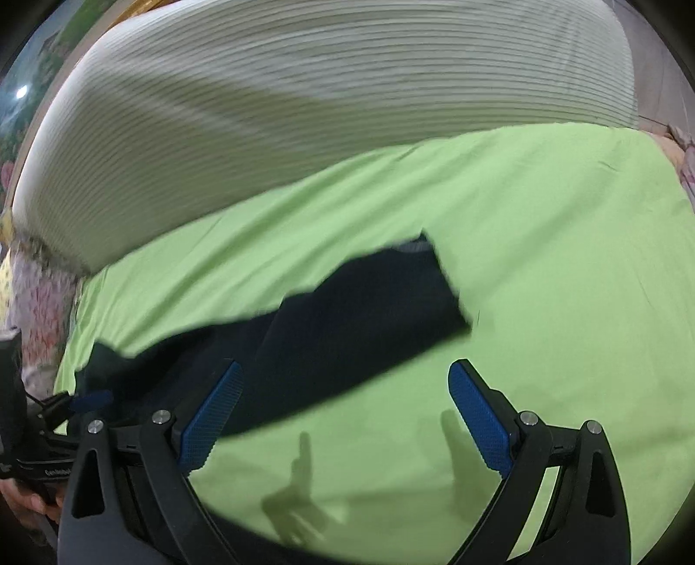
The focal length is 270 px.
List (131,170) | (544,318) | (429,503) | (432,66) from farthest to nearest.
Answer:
1. (131,170)
2. (432,66)
3. (544,318)
4. (429,503)

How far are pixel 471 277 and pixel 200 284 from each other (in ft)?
0.872

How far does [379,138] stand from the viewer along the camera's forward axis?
279mm

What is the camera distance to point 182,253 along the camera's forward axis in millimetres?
299

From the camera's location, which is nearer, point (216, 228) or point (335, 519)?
point (335, 519)

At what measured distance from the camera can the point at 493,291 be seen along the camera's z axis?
174mm

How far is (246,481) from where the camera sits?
0.142 m

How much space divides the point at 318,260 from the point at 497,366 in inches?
6.30

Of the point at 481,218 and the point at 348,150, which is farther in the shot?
the point at 348,150

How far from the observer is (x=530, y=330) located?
15.3 centimetres

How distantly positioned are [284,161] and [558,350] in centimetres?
34.6

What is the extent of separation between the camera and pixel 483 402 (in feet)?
0.258

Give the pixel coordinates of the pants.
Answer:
[361,304]

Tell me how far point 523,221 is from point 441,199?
77 millimetres

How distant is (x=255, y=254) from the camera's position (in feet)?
0.833

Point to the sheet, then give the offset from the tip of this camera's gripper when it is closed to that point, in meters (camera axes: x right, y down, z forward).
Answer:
(543, 261), offset (0.157, -0.058, 0.041)

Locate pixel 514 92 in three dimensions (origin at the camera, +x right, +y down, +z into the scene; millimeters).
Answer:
(206, -238, 210)

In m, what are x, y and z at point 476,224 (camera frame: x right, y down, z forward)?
(0.110, -0.053, 0.200)

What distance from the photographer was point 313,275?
8.58 inches
